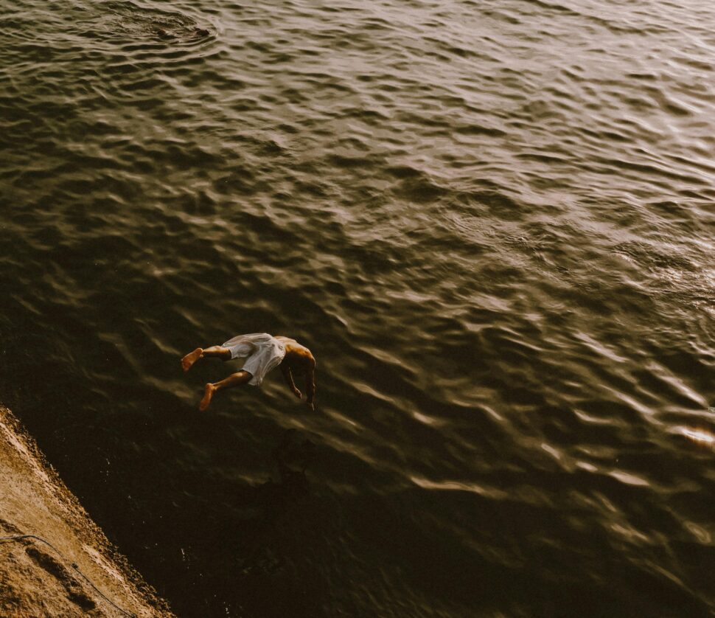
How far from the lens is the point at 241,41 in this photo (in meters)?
16.9

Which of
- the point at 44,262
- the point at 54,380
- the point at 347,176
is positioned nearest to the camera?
the point at 54,380

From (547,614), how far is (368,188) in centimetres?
800

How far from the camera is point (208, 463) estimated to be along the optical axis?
6.98 metres

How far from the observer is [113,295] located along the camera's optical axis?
9.09 meters

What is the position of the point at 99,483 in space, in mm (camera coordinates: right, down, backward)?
(-2803, 1897, -6551)

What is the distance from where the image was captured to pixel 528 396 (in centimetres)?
814

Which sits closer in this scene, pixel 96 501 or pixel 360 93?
pixel 96 501

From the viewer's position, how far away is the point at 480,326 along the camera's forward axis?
29.9 ft

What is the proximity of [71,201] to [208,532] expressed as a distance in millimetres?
7174

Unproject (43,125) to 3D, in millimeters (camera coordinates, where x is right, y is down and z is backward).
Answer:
(-6630, -3888, -12727)

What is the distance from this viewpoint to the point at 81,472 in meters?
6.62

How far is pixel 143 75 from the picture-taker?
14805 mm

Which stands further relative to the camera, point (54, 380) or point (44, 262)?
point (44, 262)

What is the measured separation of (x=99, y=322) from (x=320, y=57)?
1084cm

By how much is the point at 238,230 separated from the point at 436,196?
3798mm

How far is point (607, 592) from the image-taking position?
6.13 m

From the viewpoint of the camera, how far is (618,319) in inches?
364

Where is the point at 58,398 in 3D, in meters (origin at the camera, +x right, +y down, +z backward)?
(-3.68, 1.10, -7.42)

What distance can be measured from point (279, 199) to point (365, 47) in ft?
27.0

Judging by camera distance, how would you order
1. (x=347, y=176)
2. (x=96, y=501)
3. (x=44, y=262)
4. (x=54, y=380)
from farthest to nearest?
(x=347, y=176) > (x=44, y=262) > (x=54, y=380) > (x=96, y=501)

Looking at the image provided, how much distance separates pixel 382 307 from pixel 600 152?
7310mm

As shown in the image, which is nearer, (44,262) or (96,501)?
(96,501)
